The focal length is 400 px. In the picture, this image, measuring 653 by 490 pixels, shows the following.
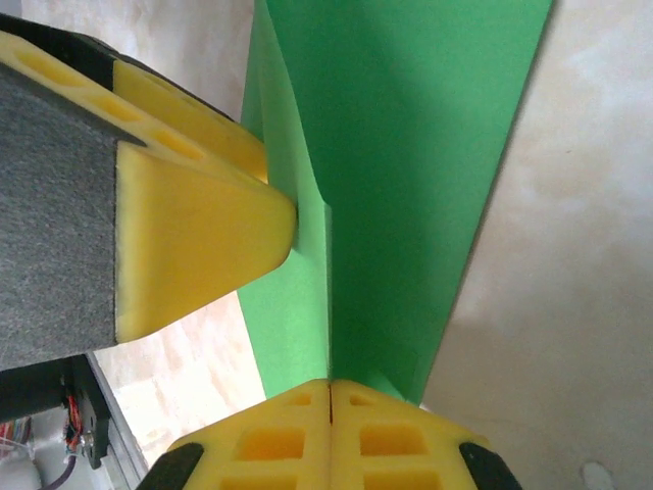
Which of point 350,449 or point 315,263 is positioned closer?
point 350,449

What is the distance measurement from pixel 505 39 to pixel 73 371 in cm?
41.0

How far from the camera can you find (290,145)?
0.11 m

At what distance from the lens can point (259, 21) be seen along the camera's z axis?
126 mm

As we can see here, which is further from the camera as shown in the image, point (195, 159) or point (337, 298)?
point (337, 298)

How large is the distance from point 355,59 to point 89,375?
36.1 centimetres

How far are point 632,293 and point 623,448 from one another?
0.03 meters

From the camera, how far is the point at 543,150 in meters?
0.07

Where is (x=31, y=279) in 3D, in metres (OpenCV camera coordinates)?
(-0.046, 0.005, 0.062)

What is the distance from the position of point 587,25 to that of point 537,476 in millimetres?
83

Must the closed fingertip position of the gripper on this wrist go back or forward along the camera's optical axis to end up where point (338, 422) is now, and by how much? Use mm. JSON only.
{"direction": "back", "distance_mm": 23}

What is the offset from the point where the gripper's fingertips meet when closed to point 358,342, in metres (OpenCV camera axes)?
(0.008, -0.011, 0.014)

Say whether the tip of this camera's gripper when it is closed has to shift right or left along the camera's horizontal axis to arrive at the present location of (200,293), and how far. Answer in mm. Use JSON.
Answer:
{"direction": "left", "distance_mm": 24}

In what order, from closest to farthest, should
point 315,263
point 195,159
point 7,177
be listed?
point 7,177
point 195,159
point 315,263

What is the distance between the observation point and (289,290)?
12.1cm

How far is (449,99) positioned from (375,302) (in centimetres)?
5.0

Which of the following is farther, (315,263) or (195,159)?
(315,263)

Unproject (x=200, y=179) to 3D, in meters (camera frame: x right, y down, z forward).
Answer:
(-0.021, -0.012, 0.067)

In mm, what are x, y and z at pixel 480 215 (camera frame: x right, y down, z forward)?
(31, -7, 81)

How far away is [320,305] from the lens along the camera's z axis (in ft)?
0.35

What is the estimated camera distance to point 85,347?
0.07m

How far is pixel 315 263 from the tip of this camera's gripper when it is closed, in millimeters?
34

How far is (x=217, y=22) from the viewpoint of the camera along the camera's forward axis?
148 mm

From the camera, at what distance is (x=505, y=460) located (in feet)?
0.27

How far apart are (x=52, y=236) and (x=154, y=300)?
0.060 feet

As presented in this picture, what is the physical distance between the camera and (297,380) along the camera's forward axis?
0.413ft

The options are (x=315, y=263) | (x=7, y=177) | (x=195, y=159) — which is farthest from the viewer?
(x=315, y=263)
